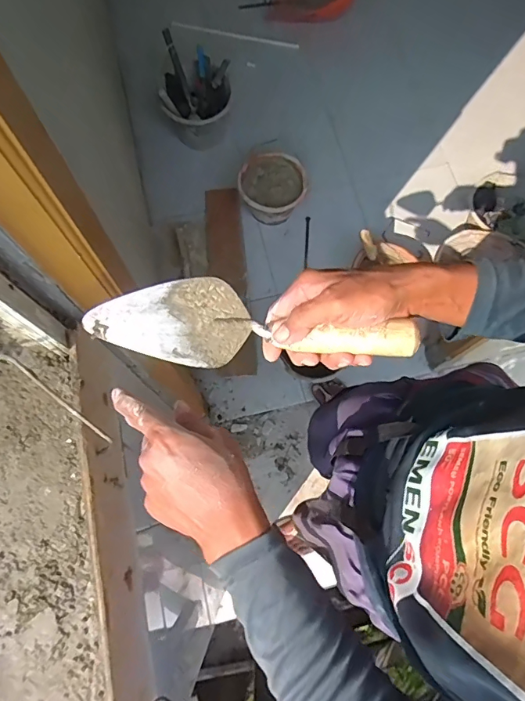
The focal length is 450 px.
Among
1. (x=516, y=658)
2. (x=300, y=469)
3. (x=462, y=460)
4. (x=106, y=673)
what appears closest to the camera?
(x=516, y=658)

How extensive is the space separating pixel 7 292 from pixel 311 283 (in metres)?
0.252

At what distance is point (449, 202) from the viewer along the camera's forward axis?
1731 mm

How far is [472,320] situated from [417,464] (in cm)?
14.2

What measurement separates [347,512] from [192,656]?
29.07 inches

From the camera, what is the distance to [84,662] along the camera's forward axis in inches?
15.46

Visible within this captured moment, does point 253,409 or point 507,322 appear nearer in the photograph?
point 507,322

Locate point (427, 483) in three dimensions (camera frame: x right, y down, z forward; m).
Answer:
(0.141, 0.114, 0.382)

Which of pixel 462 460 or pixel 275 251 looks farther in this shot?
pixel 275 251

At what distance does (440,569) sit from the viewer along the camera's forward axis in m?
0.332

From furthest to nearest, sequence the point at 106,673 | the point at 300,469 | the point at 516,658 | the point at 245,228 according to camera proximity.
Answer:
the point at 245,228 > the point at 300,469 > the point at 106,673 > the point at 516,658

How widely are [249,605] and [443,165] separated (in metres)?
1.823

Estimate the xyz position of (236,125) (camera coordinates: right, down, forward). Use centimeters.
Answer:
(-10.4, -89.9, 180.7)

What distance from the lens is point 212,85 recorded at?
5.533ft

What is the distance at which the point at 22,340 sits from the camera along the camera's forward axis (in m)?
0.439

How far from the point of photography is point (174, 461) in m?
0.355

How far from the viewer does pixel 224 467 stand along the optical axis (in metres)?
0.357

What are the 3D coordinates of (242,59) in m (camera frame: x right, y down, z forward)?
(-0.080, -1.183, 1.837)

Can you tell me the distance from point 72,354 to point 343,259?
145.2 centimetres

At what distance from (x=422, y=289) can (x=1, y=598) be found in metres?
0.464

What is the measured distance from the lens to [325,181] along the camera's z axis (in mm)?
1703

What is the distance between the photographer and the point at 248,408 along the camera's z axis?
149.4 cm

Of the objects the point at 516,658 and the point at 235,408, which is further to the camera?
the point at 235,408
